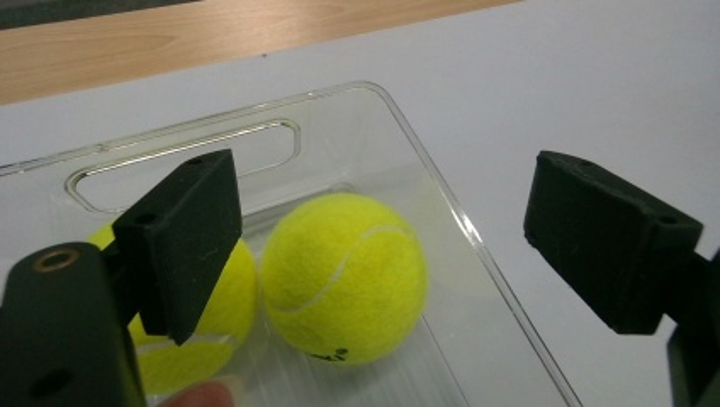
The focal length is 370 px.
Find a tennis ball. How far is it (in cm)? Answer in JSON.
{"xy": [343, 270], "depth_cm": 12.0}
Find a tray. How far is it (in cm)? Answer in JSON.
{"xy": [321, 141], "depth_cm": 17.4}
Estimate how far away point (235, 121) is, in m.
0.139
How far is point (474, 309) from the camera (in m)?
0.188
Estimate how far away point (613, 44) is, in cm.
31.8
